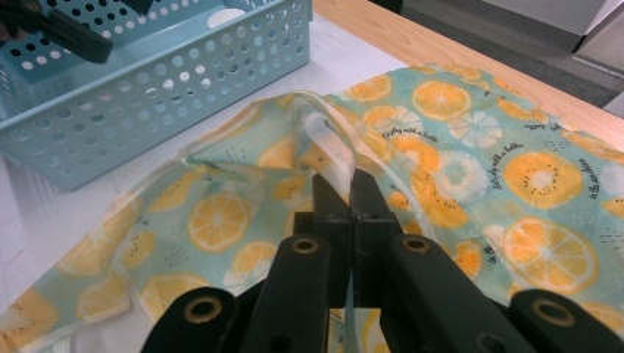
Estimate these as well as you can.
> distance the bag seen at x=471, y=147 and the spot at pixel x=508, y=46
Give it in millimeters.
Looks like 1399 mm.
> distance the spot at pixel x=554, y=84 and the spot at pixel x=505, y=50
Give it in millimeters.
Looks like 246 mm.
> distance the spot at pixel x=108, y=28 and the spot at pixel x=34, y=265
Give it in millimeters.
Looks like 282 mm.
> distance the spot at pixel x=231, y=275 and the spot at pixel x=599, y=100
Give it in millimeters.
Looks like 1462 mm.
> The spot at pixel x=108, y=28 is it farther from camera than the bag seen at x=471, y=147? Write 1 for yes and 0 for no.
1
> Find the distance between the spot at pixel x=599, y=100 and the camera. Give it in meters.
Roughly 1.136 m from the viewpoint.
